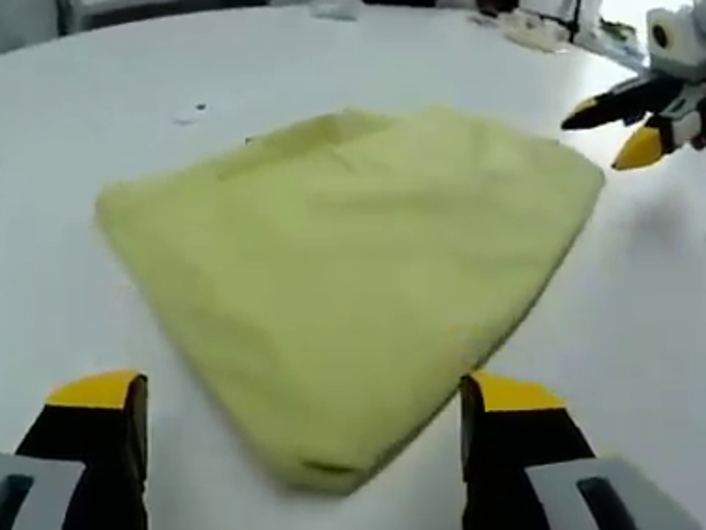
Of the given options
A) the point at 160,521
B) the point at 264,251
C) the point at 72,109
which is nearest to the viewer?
the point at 160,521

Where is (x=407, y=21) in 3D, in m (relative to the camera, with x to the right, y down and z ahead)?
(0.170, -0.677, 0.968)

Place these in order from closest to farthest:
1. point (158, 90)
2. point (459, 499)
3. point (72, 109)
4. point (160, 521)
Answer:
point (160, 521)
point (459, 499)
point (72, 109)
point (158, 90)

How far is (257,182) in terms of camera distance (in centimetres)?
24.7

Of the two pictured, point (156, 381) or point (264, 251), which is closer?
point (156, 381)

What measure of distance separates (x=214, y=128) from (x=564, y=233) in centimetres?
28.8

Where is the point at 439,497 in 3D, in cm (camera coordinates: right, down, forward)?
(3.4, 8.7, 12.8)

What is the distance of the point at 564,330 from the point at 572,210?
116 mm

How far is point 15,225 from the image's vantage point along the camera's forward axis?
0.605ft

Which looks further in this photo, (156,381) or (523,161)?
(523,161)

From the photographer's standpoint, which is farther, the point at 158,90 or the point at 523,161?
the point at 158,90

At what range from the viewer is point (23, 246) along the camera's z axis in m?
0.175

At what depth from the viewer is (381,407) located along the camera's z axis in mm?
143

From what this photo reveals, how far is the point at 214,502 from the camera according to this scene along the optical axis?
115 mm

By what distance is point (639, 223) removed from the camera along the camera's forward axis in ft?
0.973

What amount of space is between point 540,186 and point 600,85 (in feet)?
2.625

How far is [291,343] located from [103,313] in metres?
0.091

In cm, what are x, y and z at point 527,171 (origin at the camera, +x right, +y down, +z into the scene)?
(14.7, -7.3, 30.5)

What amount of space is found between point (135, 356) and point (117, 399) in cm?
7.3

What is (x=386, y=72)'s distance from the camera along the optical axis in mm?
505

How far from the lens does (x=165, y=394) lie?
0.141m

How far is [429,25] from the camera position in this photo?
0.965 m

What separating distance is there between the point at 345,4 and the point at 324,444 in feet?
3.243
